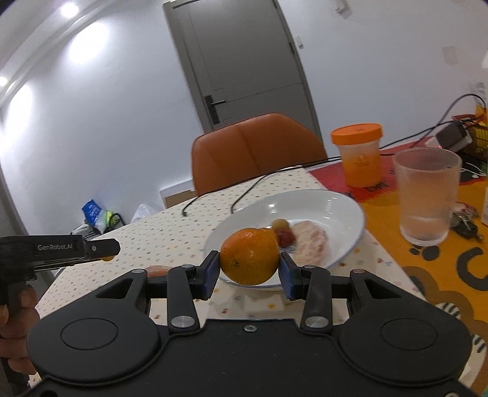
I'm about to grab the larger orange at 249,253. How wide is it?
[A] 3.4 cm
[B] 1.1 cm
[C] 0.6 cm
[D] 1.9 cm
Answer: A
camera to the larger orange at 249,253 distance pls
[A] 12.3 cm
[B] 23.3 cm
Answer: A
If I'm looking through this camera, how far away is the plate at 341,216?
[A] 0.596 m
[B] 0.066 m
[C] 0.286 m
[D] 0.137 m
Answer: C
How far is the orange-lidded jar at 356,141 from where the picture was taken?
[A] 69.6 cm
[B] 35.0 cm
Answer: B
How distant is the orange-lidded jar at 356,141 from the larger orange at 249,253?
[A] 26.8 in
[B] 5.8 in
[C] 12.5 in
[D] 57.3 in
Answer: C
